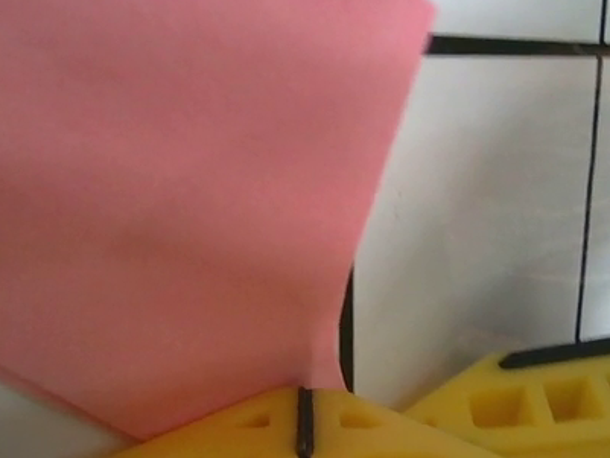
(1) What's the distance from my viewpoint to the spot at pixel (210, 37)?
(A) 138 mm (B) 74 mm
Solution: B
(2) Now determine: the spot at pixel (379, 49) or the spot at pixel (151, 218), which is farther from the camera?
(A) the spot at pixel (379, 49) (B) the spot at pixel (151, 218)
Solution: A
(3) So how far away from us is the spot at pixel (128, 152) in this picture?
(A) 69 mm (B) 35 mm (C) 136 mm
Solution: A
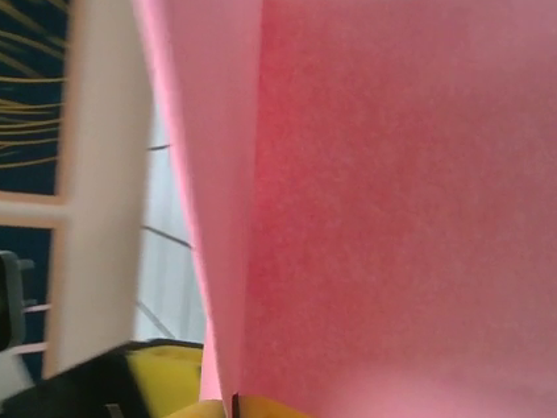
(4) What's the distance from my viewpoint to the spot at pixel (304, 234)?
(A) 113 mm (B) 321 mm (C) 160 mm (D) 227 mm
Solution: C
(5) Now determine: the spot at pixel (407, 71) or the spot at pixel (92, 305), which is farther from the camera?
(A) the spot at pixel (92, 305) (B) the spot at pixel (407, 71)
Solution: A
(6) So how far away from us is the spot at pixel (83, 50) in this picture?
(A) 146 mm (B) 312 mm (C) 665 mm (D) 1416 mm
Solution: C
